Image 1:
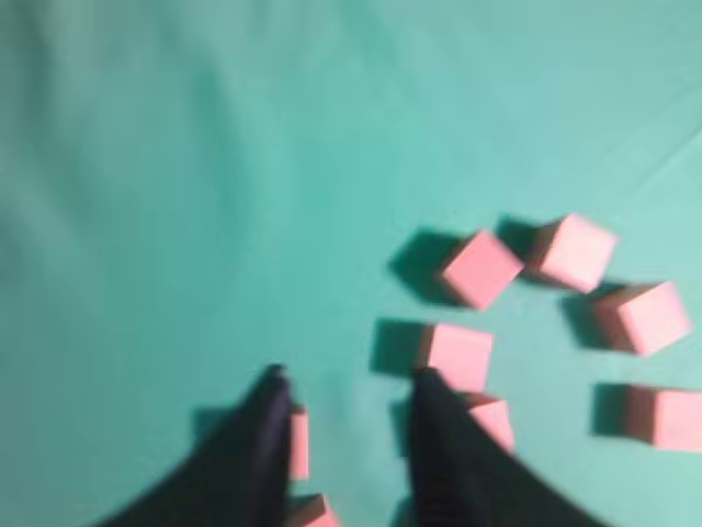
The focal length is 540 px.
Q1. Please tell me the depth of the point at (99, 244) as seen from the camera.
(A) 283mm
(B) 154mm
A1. (A)

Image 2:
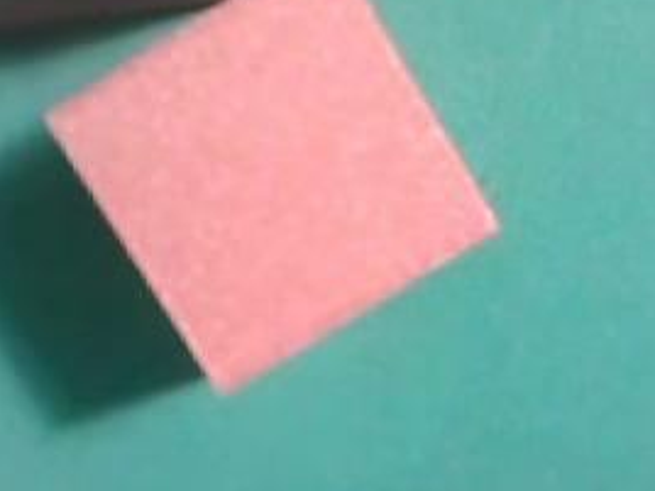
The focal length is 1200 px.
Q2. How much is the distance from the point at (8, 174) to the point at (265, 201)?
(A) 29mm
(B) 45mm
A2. (B)

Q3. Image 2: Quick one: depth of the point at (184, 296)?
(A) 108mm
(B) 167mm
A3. (A)

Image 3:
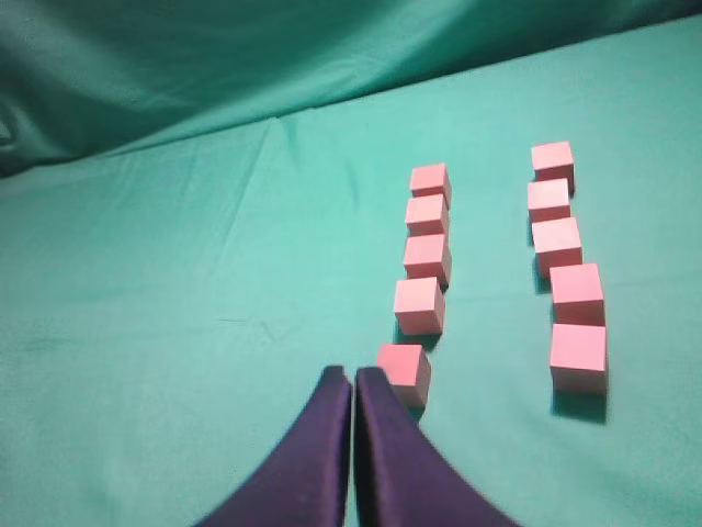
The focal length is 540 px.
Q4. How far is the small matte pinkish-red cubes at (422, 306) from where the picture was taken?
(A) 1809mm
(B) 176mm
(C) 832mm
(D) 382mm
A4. (D)

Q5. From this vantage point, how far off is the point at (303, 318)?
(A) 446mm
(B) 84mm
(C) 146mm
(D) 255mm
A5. (A)

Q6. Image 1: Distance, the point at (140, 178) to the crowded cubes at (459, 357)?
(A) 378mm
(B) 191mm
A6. (B)

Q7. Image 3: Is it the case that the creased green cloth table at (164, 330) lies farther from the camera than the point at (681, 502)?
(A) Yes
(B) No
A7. (A)

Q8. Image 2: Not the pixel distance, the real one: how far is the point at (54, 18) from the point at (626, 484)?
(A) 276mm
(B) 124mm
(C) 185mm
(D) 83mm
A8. (D)

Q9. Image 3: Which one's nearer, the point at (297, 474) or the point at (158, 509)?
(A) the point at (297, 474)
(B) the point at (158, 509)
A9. (A)

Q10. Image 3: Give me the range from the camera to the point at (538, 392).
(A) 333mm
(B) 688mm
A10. (A)

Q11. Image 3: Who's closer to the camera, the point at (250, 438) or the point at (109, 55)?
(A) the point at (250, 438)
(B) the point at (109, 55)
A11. (A)

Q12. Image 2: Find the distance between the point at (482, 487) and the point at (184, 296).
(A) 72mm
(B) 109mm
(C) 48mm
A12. (C)

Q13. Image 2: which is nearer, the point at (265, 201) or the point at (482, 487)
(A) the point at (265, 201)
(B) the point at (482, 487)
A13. (A)

